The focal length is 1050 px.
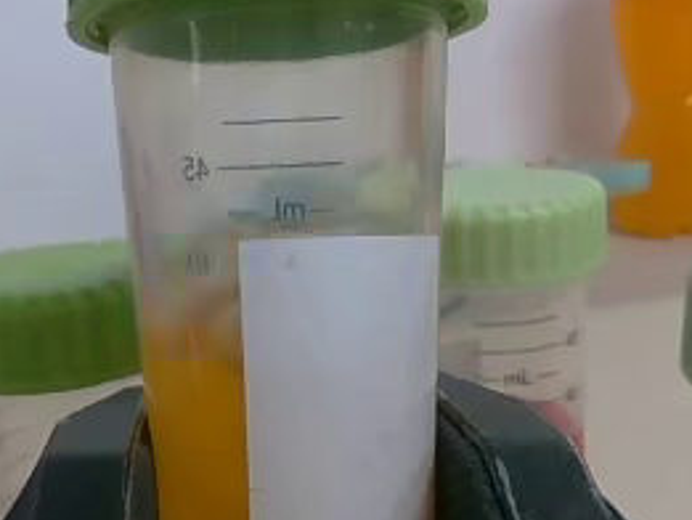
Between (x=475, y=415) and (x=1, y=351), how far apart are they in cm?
6.3

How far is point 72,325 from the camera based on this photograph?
0.12 meters

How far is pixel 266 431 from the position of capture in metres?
0.08

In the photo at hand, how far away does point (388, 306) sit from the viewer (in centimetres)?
7.9

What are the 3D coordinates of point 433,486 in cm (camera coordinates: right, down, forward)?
(0.7, 1.8, 8.5)

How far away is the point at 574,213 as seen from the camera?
0.522 ft

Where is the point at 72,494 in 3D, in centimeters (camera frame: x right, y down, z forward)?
(-2.0, 1.7, 7.3)

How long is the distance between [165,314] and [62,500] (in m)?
0.02

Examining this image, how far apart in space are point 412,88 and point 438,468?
0.097 feet

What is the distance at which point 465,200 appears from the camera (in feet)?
0.53

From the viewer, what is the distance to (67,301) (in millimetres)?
124

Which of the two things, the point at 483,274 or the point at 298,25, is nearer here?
the point at 298,25

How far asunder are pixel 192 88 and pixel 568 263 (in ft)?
0.30

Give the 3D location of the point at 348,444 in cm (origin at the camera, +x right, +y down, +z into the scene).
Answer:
(0.0, 1.4, 7.8)

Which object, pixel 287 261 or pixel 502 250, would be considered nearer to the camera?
pixel 287 261

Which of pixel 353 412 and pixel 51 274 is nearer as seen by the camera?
pixel 353 412

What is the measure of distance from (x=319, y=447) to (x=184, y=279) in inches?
0.65

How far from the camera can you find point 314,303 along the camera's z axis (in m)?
0.08

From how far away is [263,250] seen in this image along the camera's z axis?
0.254 ft

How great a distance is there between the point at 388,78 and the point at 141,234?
23mm

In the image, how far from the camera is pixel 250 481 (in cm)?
7.8
